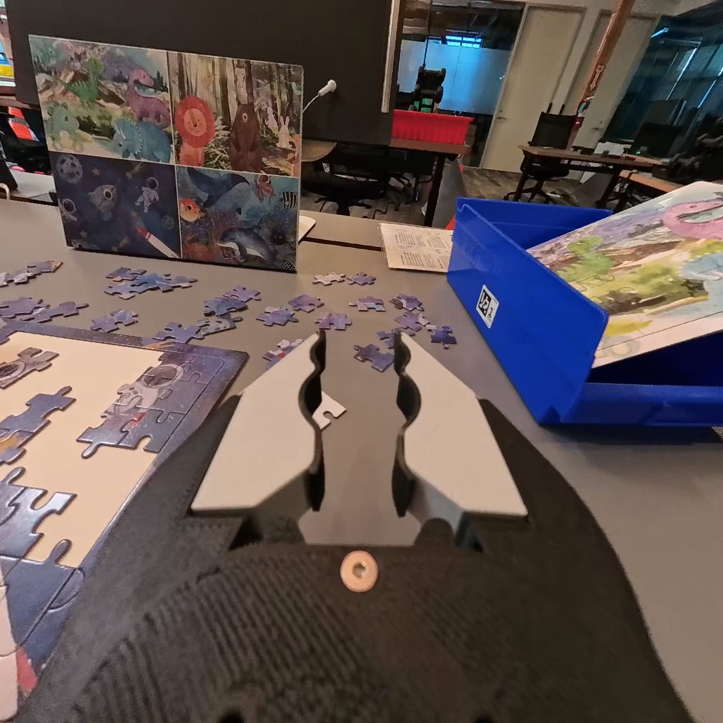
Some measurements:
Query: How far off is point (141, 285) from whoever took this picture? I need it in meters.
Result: 0.34 meters.
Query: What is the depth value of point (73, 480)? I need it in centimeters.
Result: Somewhere near 17 centimeters.
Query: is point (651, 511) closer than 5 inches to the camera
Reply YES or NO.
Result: NO
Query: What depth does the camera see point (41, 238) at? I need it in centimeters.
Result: Its depth is about 42 centimeters.
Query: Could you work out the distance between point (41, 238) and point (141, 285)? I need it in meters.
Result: About 0.22 meters, straight-line.
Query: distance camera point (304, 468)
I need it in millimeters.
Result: Roughly 71 millimeters.
